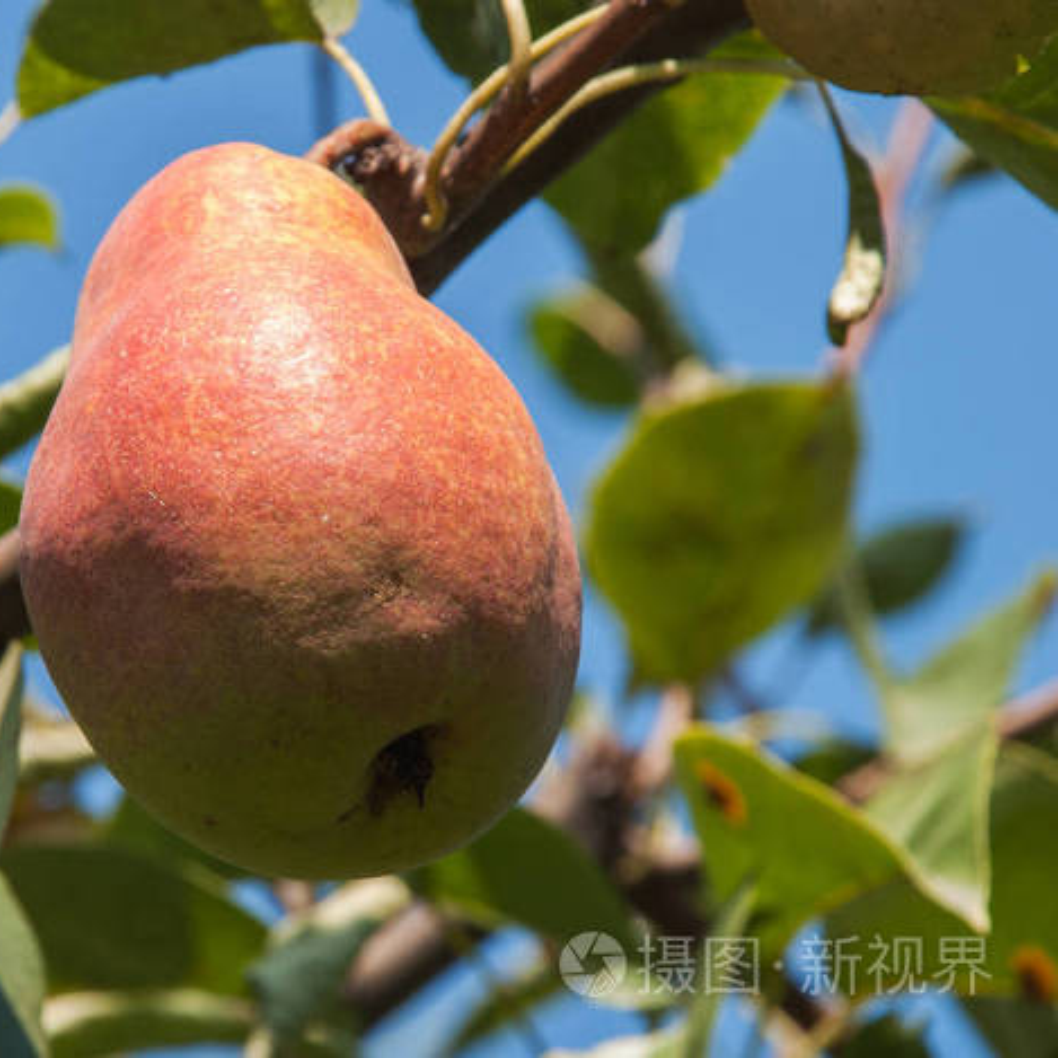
- camera to the pear stem at x=639, y=80 distance pls
- 35.2 centimetres
- Is the ripe pear at x=292, y=531 at less than 60 centimetres from the camera? Yes or no?
- Yes
- How far off is pixel x=1002, y=12 from whoever took this picture?
- 32.2 centimetres
- Please report the distance between the lens and pixel x=262, y=533.
- 30.3 centimetres
- If I'm looking through this camera, how far away is pixel x=404, y=779?
- 31.6 centimetres
- Give me the range from the camera to pixel x=190, y=750.
- 30.5 centimetres
